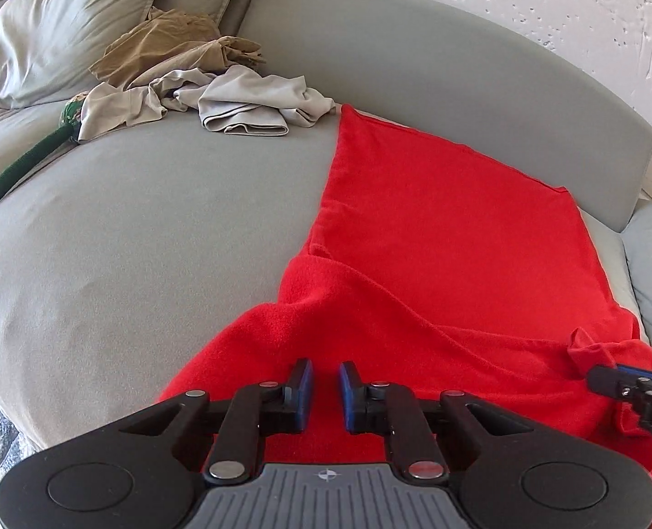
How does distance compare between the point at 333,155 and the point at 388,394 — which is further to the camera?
the point at 333,155

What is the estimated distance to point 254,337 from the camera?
149mm

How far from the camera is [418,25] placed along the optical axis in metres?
0.48

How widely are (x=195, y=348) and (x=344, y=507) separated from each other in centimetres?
14.2

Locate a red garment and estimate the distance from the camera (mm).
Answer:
(439, 251), 288 mm

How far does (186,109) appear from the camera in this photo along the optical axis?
41.7 centimetres

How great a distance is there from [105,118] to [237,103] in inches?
7.42

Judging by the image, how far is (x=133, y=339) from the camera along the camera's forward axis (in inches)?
6.30

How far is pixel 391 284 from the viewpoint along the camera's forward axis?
0.24m

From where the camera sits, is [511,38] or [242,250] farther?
[511,38]

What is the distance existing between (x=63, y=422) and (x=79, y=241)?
5.35 inches

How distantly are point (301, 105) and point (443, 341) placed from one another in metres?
0.35

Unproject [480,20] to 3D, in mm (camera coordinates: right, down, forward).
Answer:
(276, -450, 447)

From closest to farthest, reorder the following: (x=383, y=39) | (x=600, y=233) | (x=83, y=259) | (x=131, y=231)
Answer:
(x=83, y=259), (x=131, y=231), (x=600, y=233), (x=383, y=39)

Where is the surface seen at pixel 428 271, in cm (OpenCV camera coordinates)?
(8.2, 0.5, 26.3)

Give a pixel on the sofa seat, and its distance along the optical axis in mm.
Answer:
(119, 224), 227 mm

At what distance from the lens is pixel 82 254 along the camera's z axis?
0.19 m

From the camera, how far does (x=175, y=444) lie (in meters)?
0.06

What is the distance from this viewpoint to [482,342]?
208 millimetres
